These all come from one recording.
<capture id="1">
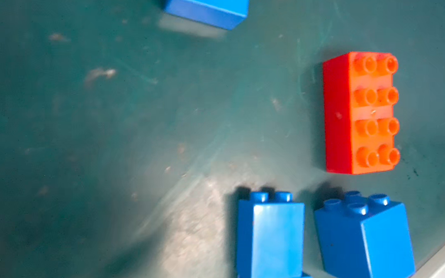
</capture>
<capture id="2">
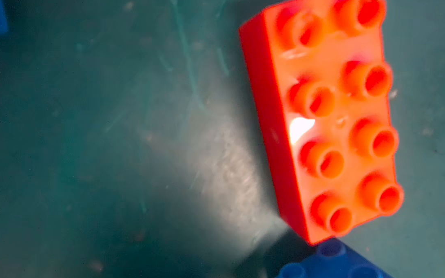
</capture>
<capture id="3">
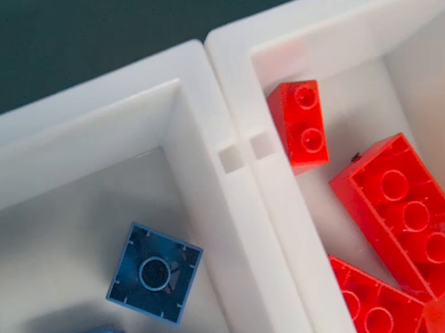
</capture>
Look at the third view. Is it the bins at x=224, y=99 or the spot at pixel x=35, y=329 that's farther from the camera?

the spot at pixel x=35, y=329

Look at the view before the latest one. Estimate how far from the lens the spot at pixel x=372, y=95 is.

82 mm

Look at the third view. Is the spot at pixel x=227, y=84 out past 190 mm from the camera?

no

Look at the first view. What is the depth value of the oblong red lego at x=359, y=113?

175 mm

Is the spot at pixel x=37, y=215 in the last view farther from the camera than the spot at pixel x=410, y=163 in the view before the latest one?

yes

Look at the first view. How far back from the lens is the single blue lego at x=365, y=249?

161 mm

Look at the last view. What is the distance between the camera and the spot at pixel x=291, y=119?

171 mm

